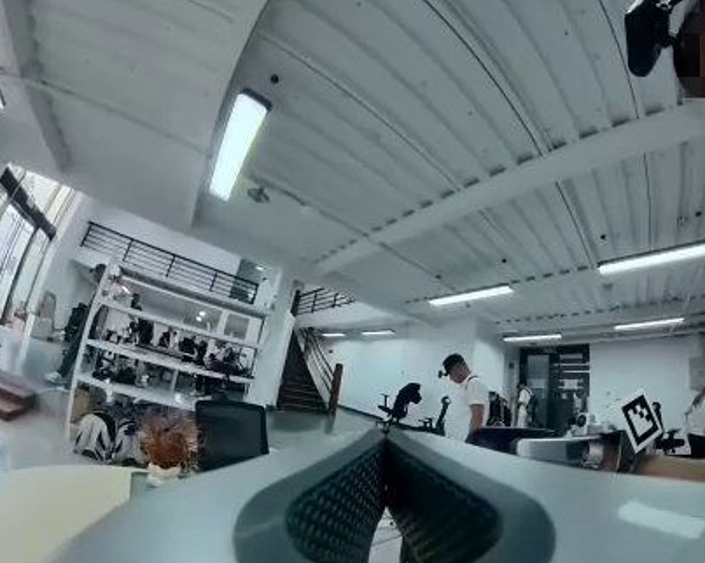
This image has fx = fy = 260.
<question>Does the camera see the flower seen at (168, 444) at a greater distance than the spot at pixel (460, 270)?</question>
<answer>No</answer>
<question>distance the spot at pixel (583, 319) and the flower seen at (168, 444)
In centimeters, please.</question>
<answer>Roughly 572.7 centimeters</answer>
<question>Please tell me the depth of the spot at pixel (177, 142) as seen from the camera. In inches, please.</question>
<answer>Roughly 82.9 inches</answer>
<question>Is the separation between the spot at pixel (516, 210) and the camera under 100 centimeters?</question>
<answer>No</answer>
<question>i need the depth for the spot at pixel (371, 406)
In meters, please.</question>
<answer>Roughly 5.010 meters</answer>
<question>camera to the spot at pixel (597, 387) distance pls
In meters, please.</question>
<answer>Roughly 3.498 meters</answer>
